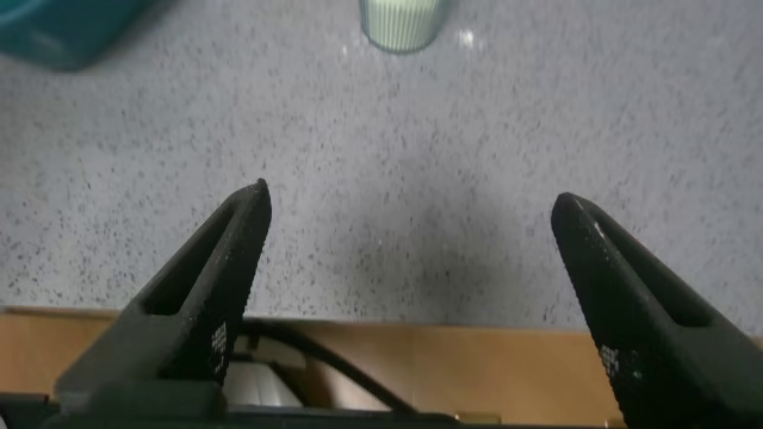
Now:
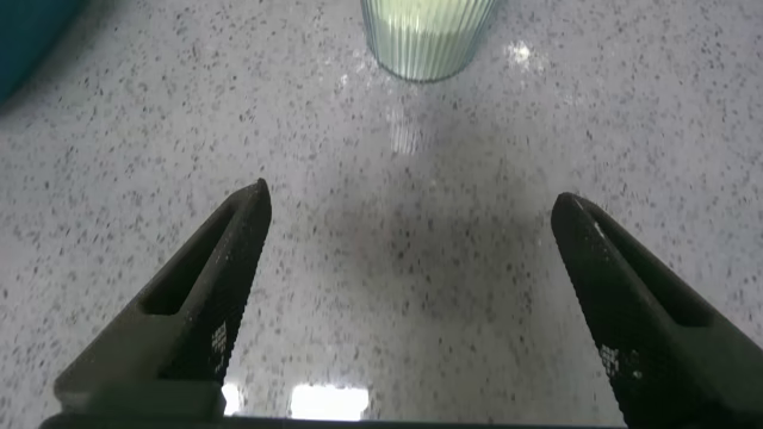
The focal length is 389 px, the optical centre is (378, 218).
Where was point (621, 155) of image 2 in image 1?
[537, 103]
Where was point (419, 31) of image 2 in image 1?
[396, 8]
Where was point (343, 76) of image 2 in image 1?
[344, 48]
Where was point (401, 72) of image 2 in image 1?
[385, 44]
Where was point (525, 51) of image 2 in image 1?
[470, 36]
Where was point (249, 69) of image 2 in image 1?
[277, 41]
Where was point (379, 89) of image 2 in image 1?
[370, 59]
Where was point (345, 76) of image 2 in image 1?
[345, 48]
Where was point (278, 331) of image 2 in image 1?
[293, 213]
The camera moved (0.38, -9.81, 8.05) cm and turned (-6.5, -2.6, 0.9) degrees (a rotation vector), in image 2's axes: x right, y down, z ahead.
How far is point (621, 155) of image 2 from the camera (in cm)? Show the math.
Match in image 1: (537, 103)
Lens distortion: small
Without the rotation = (537, 103) rotated by (6.5, 2.6, -0.9) degrees = (563, 47)
Shift in y = 47 − 155 = -108 px
Pixels from centre = 47 − 218 = -171 px
Depth = (focal length × move down − pixels from centre × move ahead) / shift = (389 × (-9.81) − (-171) × 8.05) / (-108) = (-3816.09 − (-1376.55)) / (-108) = -2439.54 / (-108) = 22.6 cm
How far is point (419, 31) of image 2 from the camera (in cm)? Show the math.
Match in image 1: (396, 8)
Lens distortion: small
Without the rotation = (396, 8) rotated by (6.5, 2.6, -0.9) degrees = (412, -54)
Shift in y = -54 − 31 = -85 px
Pixels from centre = -54 − 218 = -272 px
Depth = (focal length × move down − pixels from centre × move ahead) / shift = (389 × (-9.81) − (-272) × 8.05) / (-85) = (-3816.09 − (-2189.6)) / (-85) = -1626.49 / (-85) = 19.1 cm
